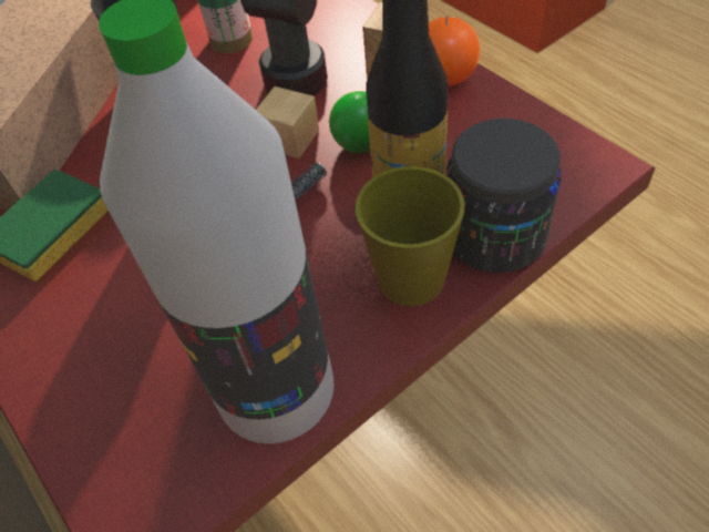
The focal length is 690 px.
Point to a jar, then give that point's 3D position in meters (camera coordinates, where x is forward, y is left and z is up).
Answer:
(504, 193), at (0.483, -0.106, 0.051)

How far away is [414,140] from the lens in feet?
1.64

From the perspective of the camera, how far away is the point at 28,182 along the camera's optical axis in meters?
0.63

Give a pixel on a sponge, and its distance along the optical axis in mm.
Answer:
[48,223], 598 mm

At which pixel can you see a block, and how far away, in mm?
(291, 119), 627 mm

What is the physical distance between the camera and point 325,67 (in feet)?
2.30

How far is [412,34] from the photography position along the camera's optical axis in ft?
1.47

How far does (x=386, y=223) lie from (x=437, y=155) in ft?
0.22

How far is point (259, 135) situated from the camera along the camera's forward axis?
31.2 cm

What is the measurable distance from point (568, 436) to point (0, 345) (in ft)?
3.42

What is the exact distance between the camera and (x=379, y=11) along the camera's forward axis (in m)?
0.69

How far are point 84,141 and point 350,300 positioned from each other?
34.3cm

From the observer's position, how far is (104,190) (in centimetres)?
31.3

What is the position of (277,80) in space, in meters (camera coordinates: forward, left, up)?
(0.685, 0.077, 0.185)

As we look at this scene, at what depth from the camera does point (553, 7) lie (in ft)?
6.20

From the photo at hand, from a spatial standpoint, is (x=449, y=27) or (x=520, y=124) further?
(x=449, y=27)

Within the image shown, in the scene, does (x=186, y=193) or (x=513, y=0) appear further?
(x=513, y=0)

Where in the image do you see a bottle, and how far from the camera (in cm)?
(213,227), 30.1 cm

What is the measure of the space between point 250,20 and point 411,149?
39.2cm

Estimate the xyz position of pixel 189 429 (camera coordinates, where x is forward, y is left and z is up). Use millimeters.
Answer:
(497, 119, -118)

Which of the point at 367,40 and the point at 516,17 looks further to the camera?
the point at 516,17
